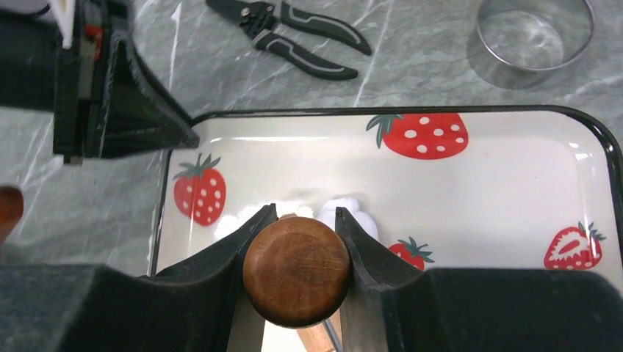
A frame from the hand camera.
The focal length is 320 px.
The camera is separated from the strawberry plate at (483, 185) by 9.9 inches.
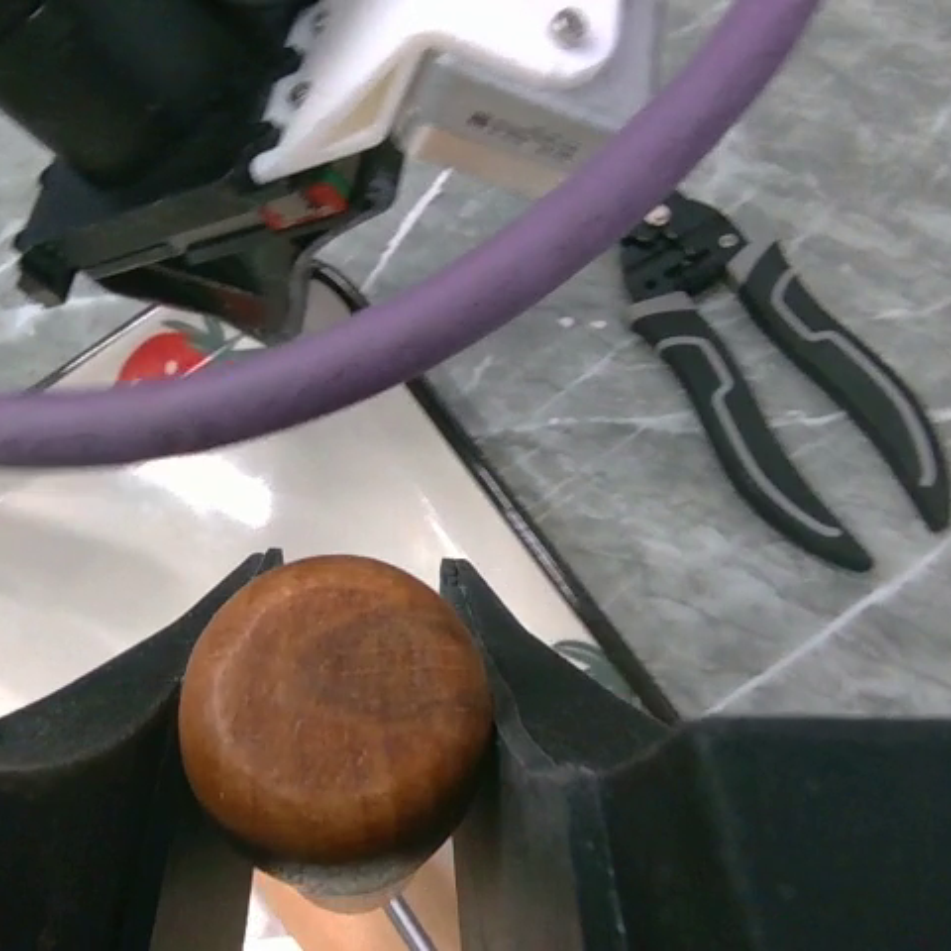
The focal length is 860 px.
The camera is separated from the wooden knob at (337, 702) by 3.2 inches.
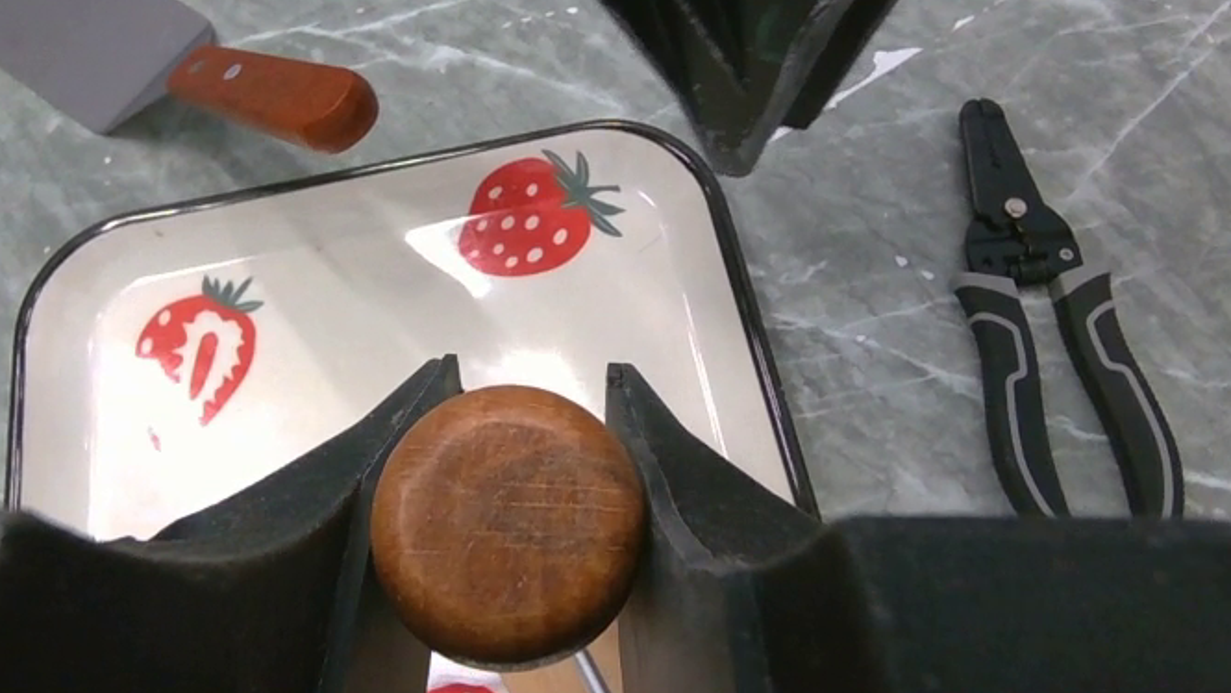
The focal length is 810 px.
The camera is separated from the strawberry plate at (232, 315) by 12.1 inches.
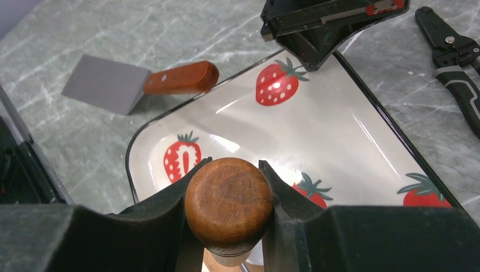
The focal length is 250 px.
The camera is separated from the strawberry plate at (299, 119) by 10.2 inches.
